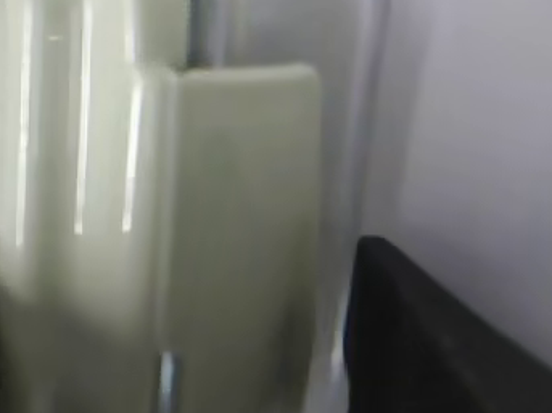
Could you work out the full three-part move from my fingertips to the lunch box @ 113,92, in cm? left by 0.5, up by 4.3, back by 2.3
